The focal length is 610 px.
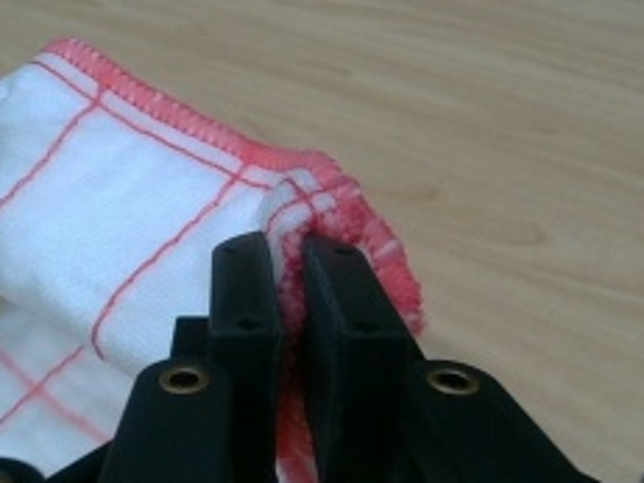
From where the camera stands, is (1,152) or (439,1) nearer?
(1,152)

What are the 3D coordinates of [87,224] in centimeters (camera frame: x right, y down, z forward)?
(-5.2, -0.4, 12.7)

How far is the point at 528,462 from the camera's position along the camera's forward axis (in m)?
0.06

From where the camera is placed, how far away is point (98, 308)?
0.386 ft

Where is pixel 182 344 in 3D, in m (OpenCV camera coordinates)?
(-0.019, 0.014, 0.081)

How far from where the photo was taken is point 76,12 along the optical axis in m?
0.37

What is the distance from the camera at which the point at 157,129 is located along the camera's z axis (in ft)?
0.46

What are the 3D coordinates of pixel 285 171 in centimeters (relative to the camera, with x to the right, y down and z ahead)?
(-0.7, -1.3, 11.8)

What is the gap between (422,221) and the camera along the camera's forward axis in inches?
9.45

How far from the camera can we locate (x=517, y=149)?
0.27m

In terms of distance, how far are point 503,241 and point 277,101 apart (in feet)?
0.41

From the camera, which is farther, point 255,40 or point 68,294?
point 255,40

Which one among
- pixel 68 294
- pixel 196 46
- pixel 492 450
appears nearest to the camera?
pixel 492 450

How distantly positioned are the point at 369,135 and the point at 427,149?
0.03 meters

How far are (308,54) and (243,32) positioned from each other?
45 millimetres

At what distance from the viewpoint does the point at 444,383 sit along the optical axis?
7.5cm

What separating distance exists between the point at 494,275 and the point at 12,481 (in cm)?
19.1

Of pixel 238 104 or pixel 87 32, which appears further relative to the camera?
pixel 87 32

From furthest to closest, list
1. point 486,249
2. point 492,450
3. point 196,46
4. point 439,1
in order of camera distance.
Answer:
point 439,1 > point 196,46 > point 486,249 > point 492,450

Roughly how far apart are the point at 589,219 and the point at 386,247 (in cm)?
15.3

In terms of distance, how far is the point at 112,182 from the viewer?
133mm

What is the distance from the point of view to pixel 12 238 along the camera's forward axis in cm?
13.2

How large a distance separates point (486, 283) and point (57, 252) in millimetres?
148
